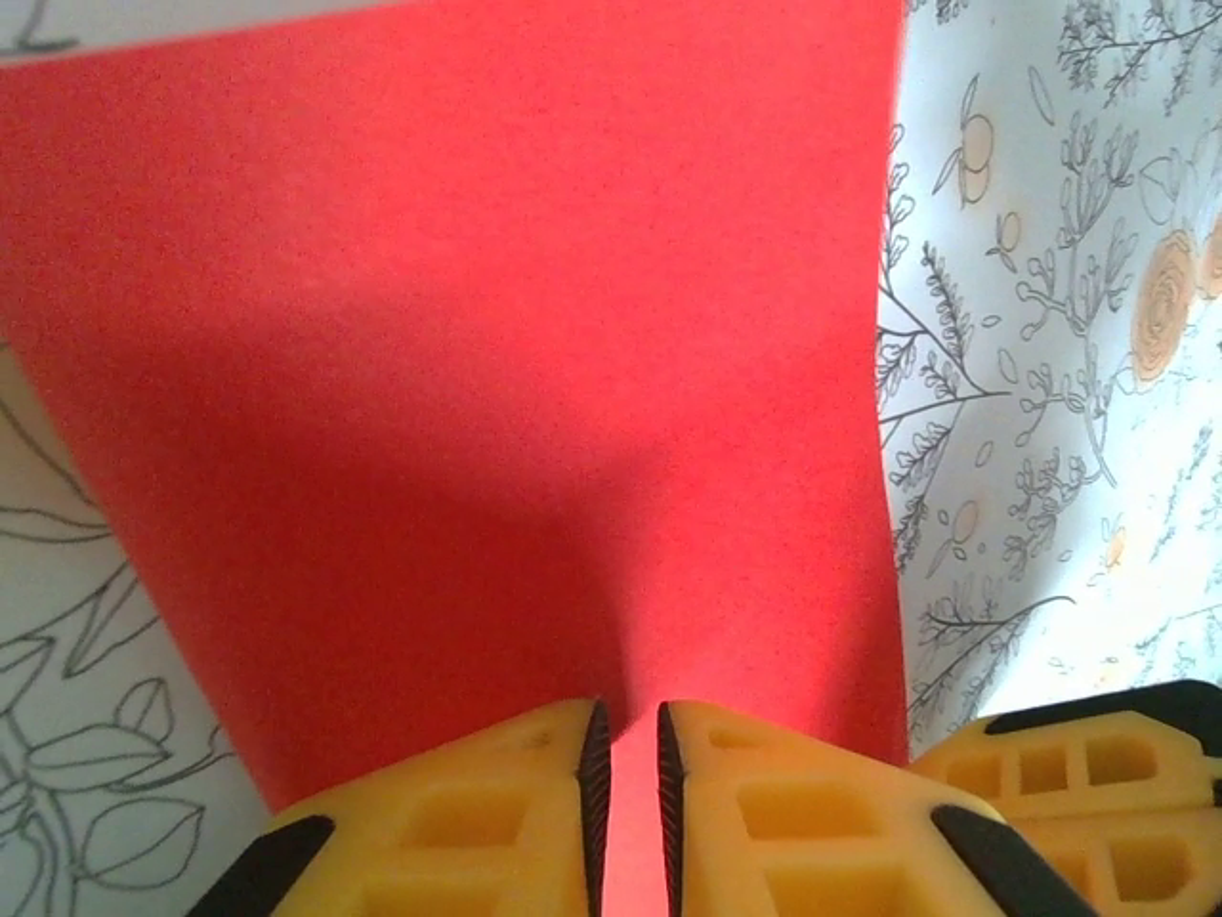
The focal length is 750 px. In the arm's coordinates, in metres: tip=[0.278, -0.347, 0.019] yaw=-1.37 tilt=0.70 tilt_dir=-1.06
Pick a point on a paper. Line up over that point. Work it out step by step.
Paper: pixel (499, 383)
Going straight down, the gripper lands at: (623, 726)
Error right in the picture: about -0.016 m
Error up in the picture: about 0.046 m
Picture right, in the arm's axes = (cos(yaw), sin(yaw)) = (cos(-1.37), sin(-1.37)) = (0.199, -0.980)
Picture up, in the arm's axes = (-sin(yaw), cos(yaw)) = (0.980, 0.199)
Move = error right * picture right + error up * picture up = -0.016 * (0.199, -0.980) + 0.046 * (0.980, 0.199) = (0.042, 0.025) m
Target = tip + move = (0.278, -0.347) + (0.042, 0.025) = (0.320, -0.322) m
Distance to move = sqrt(0.042^2 + 0.025^2) = 0.049 m
Lined up before moving (within 0.02 m)? 0.049 >= 0.02, so no
